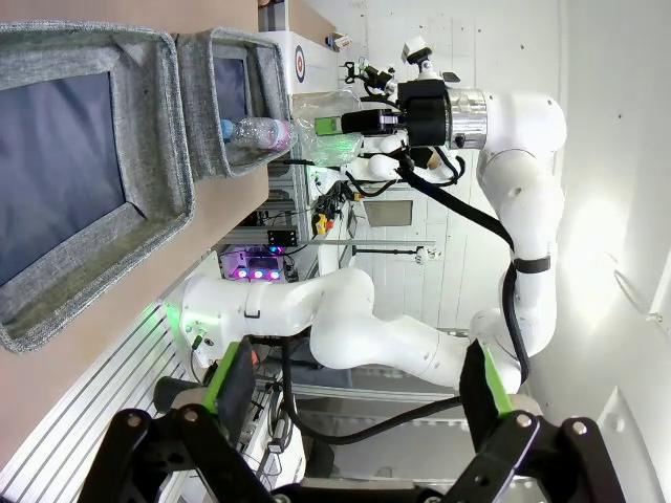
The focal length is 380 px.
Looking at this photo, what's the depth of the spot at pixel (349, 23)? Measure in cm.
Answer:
270.1
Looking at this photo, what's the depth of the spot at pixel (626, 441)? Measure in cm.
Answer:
156.8
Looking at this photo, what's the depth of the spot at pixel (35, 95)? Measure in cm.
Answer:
28.4
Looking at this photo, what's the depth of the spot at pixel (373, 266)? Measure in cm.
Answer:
338.5
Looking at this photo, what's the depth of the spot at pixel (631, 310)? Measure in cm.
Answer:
173.4
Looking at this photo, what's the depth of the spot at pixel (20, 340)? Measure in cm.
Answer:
22.5
